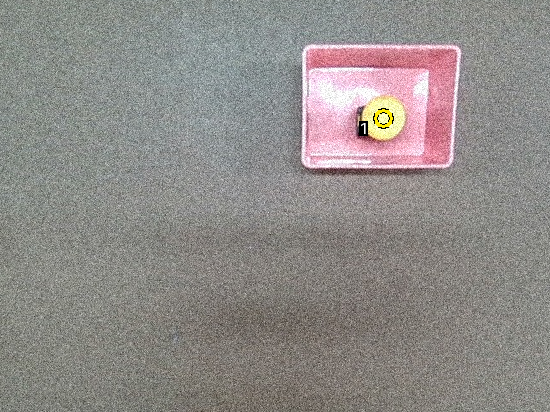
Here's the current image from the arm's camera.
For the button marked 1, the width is 41 millimeters.
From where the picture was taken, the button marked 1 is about 441 millimeters away.
